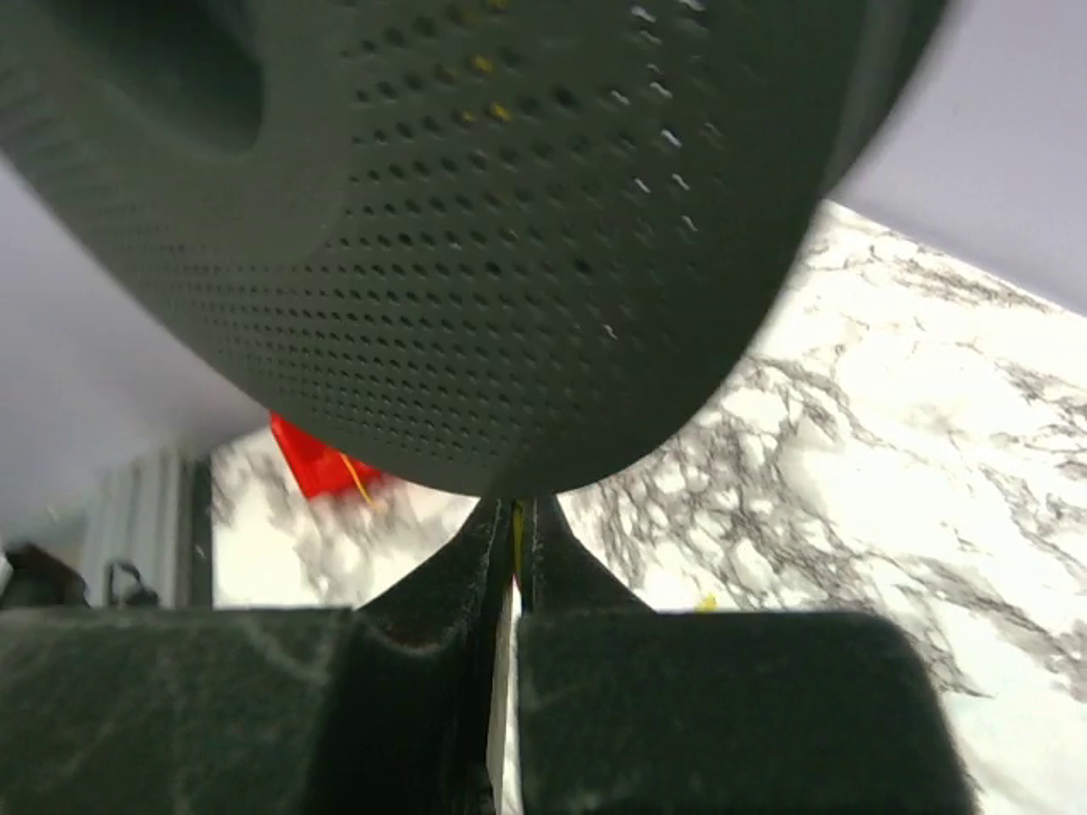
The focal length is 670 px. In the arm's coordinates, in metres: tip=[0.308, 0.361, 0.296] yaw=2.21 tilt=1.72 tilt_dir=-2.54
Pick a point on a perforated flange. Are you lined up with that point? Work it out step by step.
Perforated flange: pixel (510, 221)
Spot straight below the gripper: below the image
Gap right in the image ≈ 0.017 m
Gap up in the image ≈ -0.021 m, ignoring height (the point only appears above the landing spot because of the viewpoint)
Image right, in the arm's axes = (cos(yaw), sin(yaw)) = (cos(2.21), sin(2.21)) = (-0.597, 0.803)
Image up, in the arm's axes = (-sin(yaw), cos(yaw)) = (-0.803, -0.597)
Move = gap right × image right + gap up × image up = 0.017 × (-0.597, 0.803) + (-0.021) × (-0.803, -0.597) = (0.007, 0.026) m
New position = tip + move = (0.308, 0.361) + (0.007, 0.026) = (0.315, 0.387) m
Length of the move = √(0.007² + 0.026²) = 0.027 m
Lined up (within 0.02 m)? 0.027 ≥ 0.02, so no
